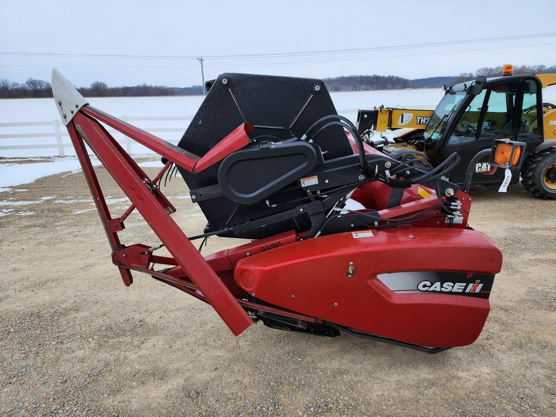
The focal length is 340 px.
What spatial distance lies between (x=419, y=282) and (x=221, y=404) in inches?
55.5

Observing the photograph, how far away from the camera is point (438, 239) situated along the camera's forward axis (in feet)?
6.67

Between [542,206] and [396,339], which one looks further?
[542,206]

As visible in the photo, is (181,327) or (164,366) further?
(181,327)

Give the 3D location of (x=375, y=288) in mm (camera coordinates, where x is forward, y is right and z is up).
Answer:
(2033, 583, -479)

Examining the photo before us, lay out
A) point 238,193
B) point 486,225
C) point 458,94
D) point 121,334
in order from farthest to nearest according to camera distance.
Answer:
point 458,94, point 486,225, point 121,334, point 238,193

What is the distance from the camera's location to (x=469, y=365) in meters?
2.31

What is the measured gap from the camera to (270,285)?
81.0 inches

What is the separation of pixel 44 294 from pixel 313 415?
2.86 metres

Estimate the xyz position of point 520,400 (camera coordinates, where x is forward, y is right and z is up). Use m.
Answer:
(2.02, 1.44, -1.14)

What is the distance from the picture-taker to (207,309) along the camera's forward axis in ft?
9.95

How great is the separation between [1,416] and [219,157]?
2021 millimetres

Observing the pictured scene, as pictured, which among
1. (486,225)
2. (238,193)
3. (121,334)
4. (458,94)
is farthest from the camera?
(458,94)

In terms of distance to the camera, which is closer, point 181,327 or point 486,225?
point 181,327

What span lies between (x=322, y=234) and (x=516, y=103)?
5.11 metres

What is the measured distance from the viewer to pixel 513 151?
198 centimetres

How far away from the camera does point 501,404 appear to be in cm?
200

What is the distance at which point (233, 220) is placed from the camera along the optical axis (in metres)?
2.28

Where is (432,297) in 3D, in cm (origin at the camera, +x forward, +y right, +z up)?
(206, 94, -54)

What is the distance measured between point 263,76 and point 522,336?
8.76ft

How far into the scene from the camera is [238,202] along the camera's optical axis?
80.7 inches

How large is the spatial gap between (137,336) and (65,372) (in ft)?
1.68

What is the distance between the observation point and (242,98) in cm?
207
